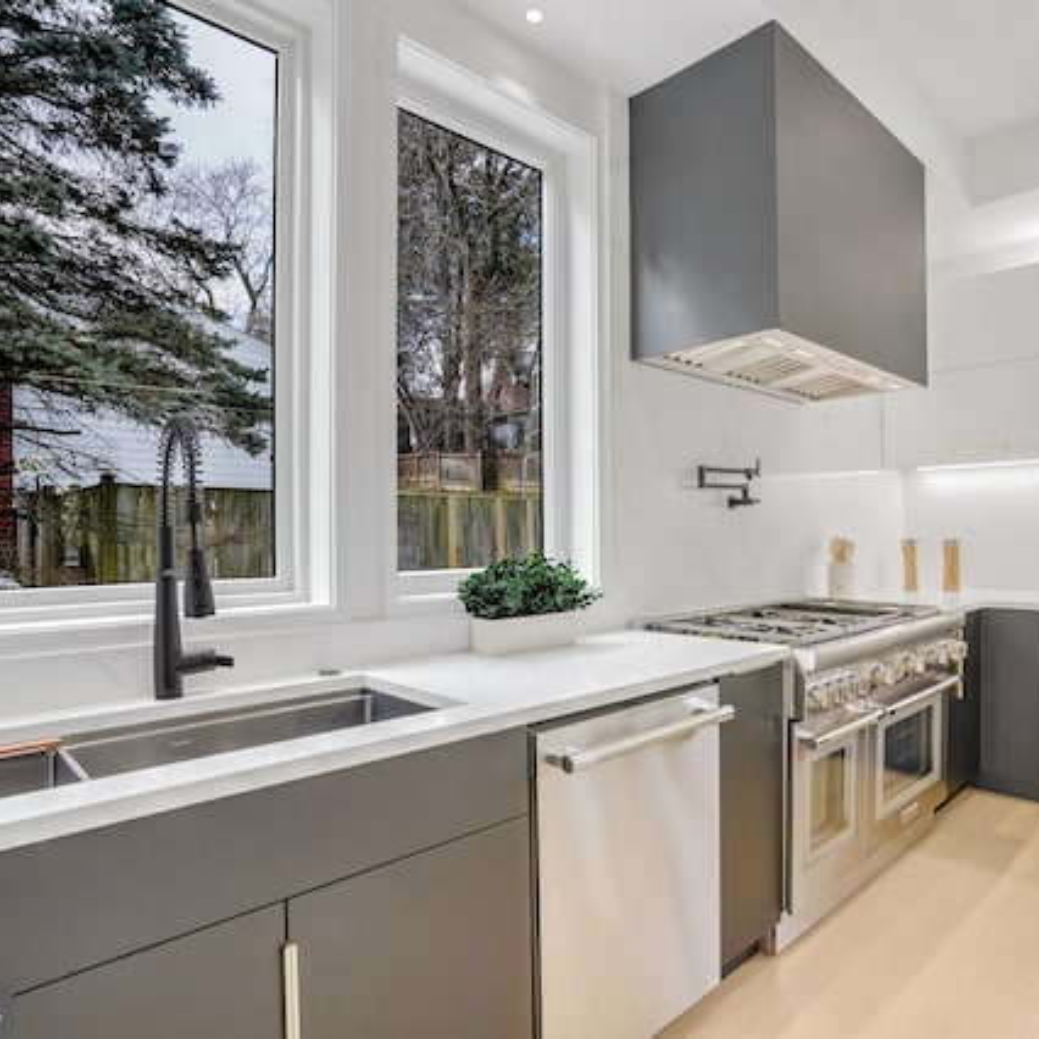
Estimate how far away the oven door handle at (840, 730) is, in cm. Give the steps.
Edge pixels: (795, 738), (884, 715)
True size ≈ 25.9 cm
Apparent size = √((884 − 795)² + (738 − 715)²) = 92 px
Focal length ≈ 720 px
Distance = focal length × true size ÷ apparent size = 720 × 25.9 ÷ 92 = 202.7 cm
